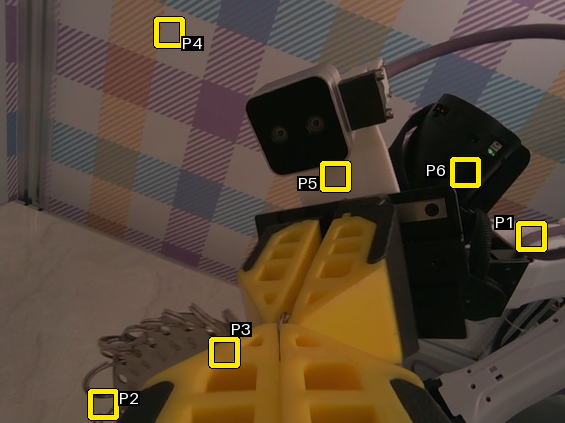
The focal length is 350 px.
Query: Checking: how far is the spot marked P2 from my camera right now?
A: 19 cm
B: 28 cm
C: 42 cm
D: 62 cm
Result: C: 42 cm
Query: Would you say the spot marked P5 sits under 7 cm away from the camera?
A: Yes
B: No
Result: B: No
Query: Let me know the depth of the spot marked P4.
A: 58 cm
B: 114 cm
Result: A: 58 cm
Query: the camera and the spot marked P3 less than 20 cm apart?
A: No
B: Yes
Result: B: Yes
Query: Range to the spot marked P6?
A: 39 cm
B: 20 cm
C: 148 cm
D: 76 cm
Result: B: 20 cm
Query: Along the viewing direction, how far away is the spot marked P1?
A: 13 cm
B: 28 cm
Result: B: 28 cm
